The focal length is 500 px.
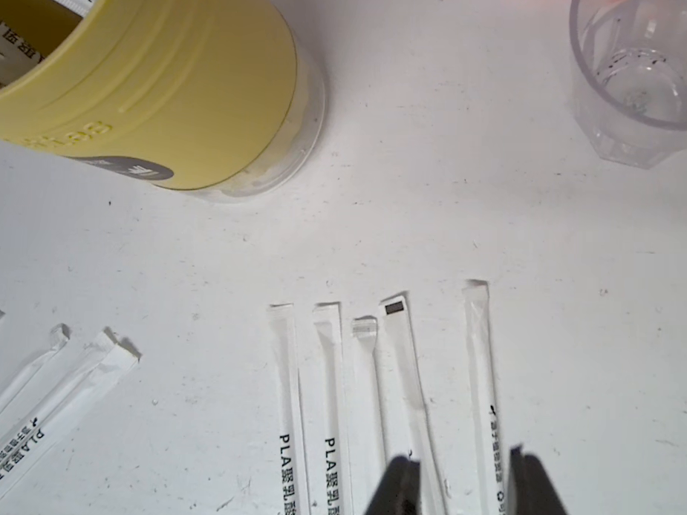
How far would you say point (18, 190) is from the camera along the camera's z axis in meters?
0.381

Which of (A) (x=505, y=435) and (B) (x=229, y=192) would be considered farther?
(B) (x=229, y=192)

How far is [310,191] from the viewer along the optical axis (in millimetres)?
307

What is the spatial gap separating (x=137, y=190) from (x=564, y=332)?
272 millimetres

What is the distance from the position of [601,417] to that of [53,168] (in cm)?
36.4

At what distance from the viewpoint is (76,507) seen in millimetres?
338

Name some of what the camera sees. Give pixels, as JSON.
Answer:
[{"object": "clear plastic drinking glass", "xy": [679, 64]}]

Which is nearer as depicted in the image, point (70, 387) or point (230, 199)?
point (230, 199)

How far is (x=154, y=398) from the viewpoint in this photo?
32.8 cm

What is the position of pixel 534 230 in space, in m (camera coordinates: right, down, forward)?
(0.104, -0.013, 0.257)

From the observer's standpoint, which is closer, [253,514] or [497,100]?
[497,100]

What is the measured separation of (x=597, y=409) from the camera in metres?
0.238

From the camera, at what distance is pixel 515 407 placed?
0.253 meters

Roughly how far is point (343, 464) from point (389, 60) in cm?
21.4

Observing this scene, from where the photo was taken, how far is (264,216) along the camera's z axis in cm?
31.5

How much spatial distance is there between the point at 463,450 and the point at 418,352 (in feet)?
0.167

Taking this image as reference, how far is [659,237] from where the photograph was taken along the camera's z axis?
233mm

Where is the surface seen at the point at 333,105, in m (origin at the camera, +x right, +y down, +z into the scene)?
(-0.004, -0.088, 0.307)
